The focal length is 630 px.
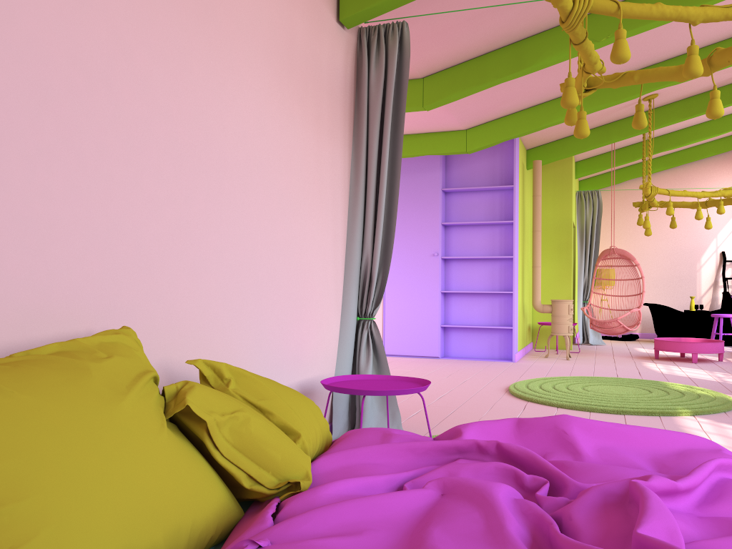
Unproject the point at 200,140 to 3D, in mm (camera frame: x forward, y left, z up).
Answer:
(2680, 700, 598)

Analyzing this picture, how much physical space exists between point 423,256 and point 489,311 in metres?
1.17

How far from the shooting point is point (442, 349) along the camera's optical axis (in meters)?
8.82

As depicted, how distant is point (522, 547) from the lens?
4.53ft

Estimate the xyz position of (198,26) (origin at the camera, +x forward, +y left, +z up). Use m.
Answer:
(2.66, 0.70, 1.07)

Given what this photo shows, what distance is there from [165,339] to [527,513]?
1520mm

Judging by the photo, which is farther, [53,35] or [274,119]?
[274,119]

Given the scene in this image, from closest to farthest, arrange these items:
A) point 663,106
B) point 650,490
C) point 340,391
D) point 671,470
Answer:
point 650,490
point 671,470
point 340,391
point 663,106

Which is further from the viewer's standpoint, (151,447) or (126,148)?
(126,148)

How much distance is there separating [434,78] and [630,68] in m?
2.61

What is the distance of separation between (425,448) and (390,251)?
229cm

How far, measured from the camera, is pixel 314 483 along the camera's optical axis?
6.36 ft

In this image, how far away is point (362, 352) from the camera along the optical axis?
4.17 metres

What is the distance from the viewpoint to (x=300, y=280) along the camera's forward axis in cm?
358

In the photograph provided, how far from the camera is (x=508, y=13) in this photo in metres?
5.06

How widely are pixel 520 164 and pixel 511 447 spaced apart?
24.1ft

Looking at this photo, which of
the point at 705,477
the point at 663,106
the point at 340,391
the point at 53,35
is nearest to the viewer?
the point at 705,477

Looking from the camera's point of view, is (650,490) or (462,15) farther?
(462,15)

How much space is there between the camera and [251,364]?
3078mm

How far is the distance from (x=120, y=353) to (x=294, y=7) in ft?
7.92

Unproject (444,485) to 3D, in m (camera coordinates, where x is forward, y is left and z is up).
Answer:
(1.73, -0.21, -0.56)

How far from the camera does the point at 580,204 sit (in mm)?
11550

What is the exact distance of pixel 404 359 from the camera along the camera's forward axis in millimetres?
8584
